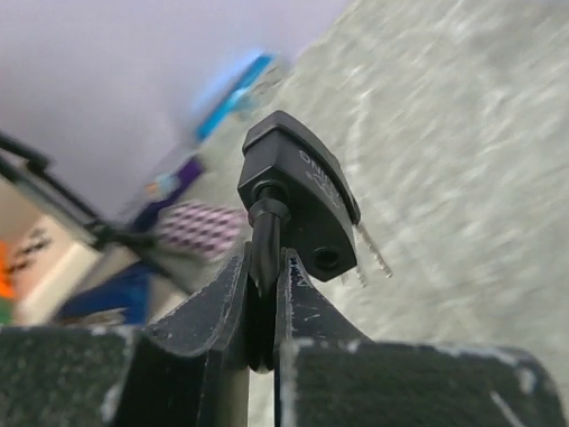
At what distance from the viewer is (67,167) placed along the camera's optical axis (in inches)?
25.55

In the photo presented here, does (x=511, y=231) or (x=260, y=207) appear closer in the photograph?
(x=260, y=207)

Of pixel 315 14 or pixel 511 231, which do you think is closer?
pixel 511 231

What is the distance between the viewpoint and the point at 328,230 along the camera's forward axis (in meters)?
0.161

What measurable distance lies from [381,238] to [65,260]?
340 mm

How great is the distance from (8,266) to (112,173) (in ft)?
0.955

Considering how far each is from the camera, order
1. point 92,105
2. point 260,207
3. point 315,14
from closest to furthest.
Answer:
point 260,207 < point 92,105 < point 315,14

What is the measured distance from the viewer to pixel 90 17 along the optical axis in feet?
1.902

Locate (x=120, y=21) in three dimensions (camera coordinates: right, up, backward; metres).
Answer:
(-0.230, 0.269, -0.606)

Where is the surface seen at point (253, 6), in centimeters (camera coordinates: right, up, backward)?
(-5.1, 34.6, -72.1)

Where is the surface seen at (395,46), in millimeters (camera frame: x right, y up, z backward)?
(181, 272, -704)

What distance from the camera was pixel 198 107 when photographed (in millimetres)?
743

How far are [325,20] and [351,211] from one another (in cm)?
73.4

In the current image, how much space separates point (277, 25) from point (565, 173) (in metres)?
0.522

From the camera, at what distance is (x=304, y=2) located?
77.5cm

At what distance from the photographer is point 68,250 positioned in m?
0.397

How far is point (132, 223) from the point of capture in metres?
0.707

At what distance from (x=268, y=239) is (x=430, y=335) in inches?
14.34

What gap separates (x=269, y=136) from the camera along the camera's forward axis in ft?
0.545

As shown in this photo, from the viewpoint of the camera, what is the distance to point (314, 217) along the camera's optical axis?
158 mm

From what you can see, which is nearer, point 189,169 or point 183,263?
point 183,263

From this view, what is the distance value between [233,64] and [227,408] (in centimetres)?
74.8

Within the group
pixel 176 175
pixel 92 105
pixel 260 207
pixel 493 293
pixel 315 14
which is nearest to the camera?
pixel 260 207
